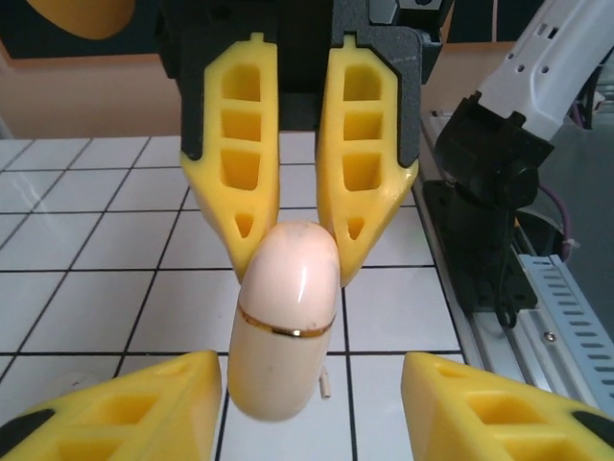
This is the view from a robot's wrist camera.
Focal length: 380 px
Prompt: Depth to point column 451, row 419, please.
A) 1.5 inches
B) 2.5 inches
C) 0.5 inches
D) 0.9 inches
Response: B

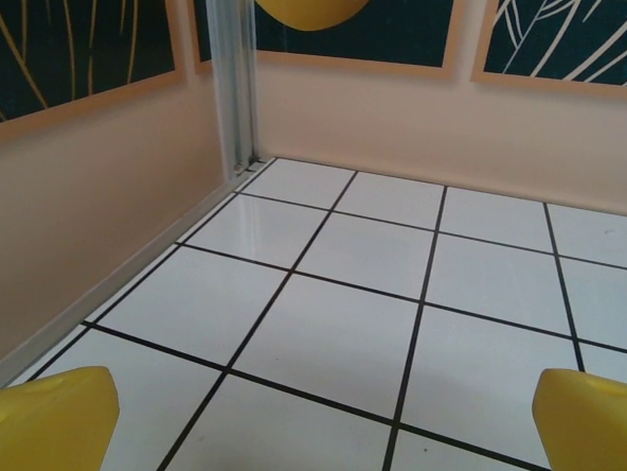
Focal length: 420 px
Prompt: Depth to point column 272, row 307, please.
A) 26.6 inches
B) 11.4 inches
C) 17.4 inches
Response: B

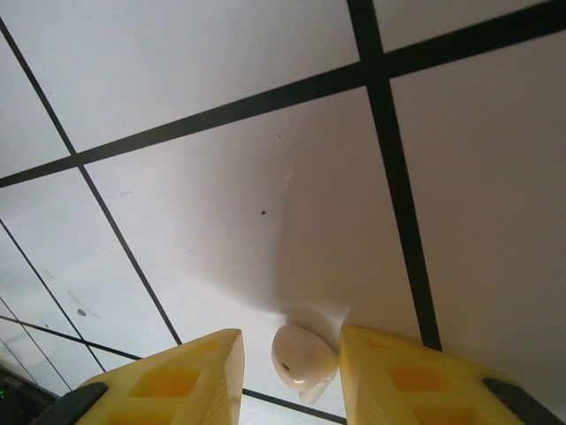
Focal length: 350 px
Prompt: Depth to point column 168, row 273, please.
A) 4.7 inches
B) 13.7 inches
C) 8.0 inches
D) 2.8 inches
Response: A

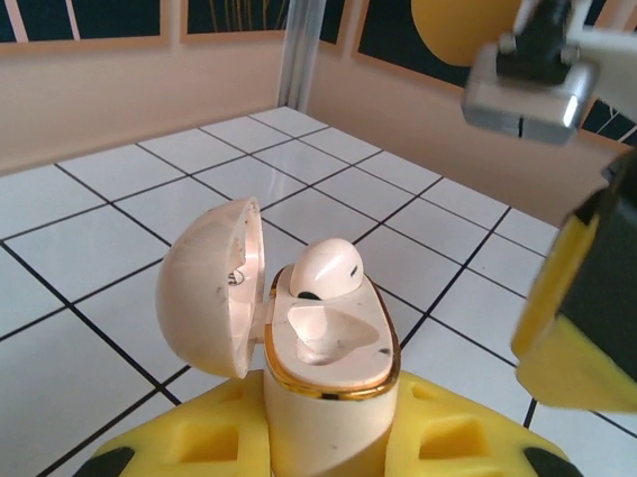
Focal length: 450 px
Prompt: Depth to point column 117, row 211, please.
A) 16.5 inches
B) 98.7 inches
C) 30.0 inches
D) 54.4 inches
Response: A

